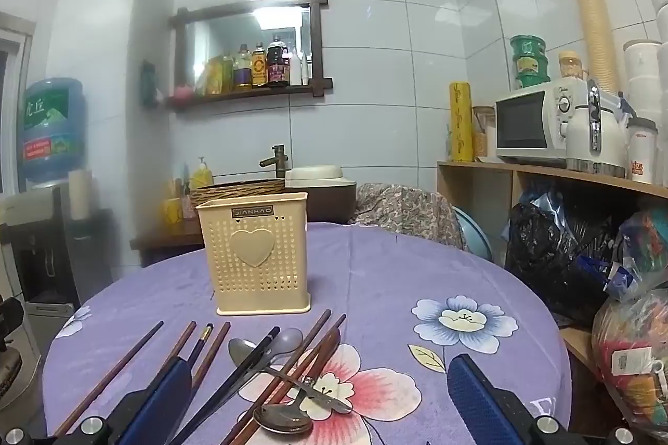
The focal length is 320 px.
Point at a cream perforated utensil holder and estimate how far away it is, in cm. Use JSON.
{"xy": [256, 237], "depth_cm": 39.5}
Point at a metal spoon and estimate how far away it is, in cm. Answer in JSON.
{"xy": [276, 418], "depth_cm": 22.5}
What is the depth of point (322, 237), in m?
0.777
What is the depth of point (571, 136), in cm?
54.1
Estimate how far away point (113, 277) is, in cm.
113.0
